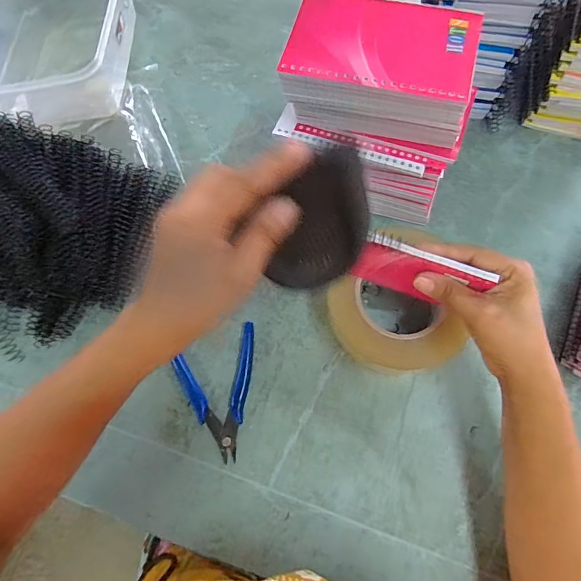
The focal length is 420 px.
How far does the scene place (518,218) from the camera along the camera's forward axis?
438mm

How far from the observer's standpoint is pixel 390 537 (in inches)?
14.22

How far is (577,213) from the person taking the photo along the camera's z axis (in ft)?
1.411

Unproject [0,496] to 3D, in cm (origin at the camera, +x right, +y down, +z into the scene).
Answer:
(-17.6, 12.4, 27.1)

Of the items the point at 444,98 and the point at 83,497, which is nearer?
the point at 444,98

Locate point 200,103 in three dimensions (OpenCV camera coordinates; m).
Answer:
(-0.113, -0.237, 0.515)

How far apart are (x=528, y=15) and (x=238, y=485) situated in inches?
19.29

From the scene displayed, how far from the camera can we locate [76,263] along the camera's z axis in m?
0.435

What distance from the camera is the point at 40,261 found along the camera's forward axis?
1.410ft

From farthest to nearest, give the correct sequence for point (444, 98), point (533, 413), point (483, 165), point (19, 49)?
point (19, 49) > point (483, 165) > point (533, 413) > point (444, 98)

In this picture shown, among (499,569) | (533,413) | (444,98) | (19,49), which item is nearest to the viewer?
(444,98)

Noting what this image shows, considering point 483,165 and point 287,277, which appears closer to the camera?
point 287,277

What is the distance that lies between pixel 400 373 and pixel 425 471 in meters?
0.085

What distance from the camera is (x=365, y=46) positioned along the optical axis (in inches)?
11.00

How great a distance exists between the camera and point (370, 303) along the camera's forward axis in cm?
42.7

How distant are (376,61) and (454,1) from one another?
0.149 metres

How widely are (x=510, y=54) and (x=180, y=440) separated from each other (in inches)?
19.37

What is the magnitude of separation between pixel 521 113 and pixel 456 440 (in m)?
0.365

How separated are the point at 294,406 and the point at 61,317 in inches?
9.95

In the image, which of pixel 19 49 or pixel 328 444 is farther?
pixel 19 49

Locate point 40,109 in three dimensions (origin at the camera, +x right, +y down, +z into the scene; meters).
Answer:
(-0.319, -0.233, 0.530)

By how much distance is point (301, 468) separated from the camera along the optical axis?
1.261 feet

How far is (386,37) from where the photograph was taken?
0.280 m
